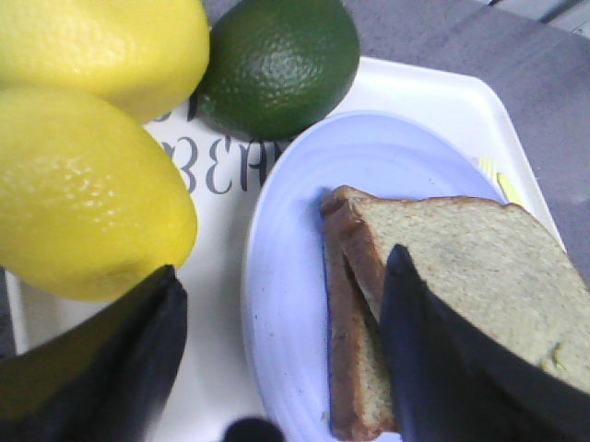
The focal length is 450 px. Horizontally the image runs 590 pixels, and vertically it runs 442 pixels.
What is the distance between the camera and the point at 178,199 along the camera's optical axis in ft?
0.484

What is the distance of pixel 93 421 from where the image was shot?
0.074m

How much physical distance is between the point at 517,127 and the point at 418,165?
0.195 meters

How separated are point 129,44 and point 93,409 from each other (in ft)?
0.369

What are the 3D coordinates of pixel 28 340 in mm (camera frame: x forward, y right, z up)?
(145, -85, -44)

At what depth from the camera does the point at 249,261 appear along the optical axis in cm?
17.8

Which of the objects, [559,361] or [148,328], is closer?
[148,328]

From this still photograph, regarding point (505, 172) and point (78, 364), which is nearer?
point (78, 364)

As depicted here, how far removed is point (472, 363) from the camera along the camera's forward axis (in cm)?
7.7

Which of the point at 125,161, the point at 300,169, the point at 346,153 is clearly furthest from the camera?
the point at 346,153

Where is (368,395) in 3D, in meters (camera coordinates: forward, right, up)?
(0.187, 0.030, -0.080)

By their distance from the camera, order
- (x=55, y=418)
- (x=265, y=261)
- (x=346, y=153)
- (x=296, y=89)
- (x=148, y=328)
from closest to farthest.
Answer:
(x=55, y=418), (x=148, y=328), (x=296, y=89), (x=265, y=261), (x=346, y=153)

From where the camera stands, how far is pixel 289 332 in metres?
0.210

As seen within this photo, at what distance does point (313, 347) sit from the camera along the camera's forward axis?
21.5 cm

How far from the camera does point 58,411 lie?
0.064m

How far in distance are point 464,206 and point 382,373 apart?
0.319ft

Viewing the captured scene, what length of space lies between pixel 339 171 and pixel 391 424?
13.6cm

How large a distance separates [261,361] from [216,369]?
0.021 m

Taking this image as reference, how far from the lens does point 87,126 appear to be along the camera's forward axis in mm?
123

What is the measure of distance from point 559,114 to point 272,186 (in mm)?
445

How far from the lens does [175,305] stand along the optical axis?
10.6cm

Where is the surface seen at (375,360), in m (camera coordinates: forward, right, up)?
(0.194, 0.034, -0.068)

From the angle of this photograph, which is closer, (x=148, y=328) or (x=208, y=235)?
(x=148, y=328)
